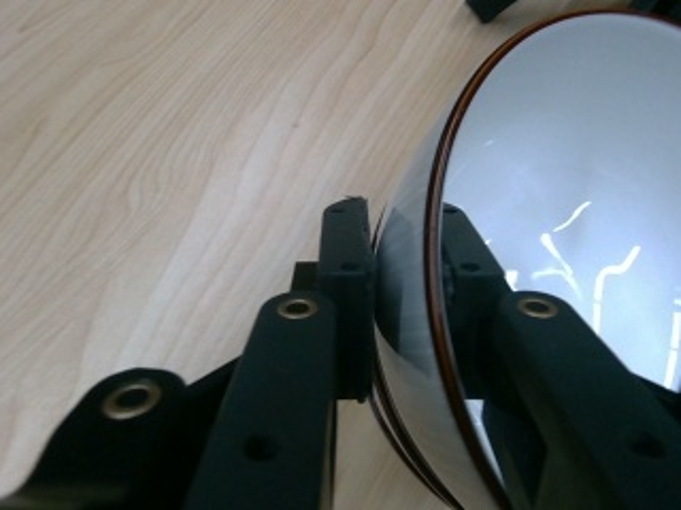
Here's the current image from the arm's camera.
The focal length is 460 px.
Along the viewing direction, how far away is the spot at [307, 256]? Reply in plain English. Looks like 21.9 centimeters.
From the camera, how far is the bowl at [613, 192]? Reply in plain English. 16.7 centimeters.
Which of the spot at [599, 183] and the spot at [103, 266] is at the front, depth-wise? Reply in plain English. The spot at [599, 183] is closer to the camera.
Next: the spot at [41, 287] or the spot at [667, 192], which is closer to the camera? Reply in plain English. The spot at [667, 192], I think.
